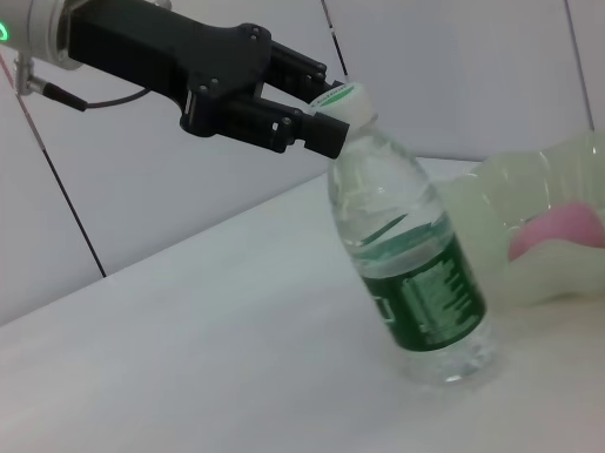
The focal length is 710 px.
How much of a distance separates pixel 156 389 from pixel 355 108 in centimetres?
28.8

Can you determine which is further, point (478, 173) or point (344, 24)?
point (344, 24)

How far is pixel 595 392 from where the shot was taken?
0.37 meters

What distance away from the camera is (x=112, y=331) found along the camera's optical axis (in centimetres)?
68.9

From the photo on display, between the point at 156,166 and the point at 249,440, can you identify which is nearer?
the point at 249,440

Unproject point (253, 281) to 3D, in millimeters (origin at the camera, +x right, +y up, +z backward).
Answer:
(-48, -53, -690)

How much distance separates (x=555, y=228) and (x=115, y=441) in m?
0.33

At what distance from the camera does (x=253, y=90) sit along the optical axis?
35.6cm

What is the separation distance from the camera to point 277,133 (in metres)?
0.35

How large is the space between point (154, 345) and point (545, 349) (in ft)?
1.12

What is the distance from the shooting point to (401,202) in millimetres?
383

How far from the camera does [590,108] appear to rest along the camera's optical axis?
2.091 ft

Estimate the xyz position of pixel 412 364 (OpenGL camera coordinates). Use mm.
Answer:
(64, -80, -413)

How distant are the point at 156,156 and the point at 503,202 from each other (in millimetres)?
475

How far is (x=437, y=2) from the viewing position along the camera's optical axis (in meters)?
0.75

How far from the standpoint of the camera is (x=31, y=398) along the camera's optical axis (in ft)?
1.98

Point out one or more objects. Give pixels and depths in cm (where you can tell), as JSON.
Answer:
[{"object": "bottle", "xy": [421, 281], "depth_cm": 38.7}, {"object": "pink peach", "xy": [562, 231]}]

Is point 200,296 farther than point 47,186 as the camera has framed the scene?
No
